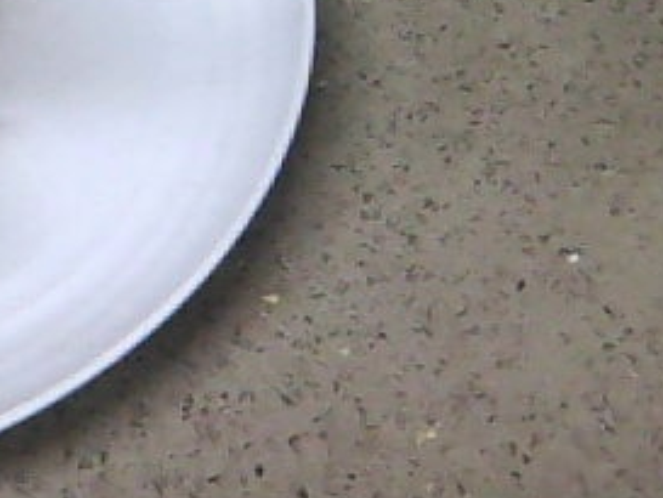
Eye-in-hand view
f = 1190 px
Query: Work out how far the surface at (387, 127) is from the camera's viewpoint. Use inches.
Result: 11.8 in.
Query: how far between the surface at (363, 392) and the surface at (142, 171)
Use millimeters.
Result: 72 mm.
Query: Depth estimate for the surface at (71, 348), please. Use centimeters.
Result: 24.5 cm.
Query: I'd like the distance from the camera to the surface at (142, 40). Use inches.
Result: 11.8 in.
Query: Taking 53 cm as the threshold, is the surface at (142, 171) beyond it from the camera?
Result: No.
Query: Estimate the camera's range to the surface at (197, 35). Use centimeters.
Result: 29.5 cm.
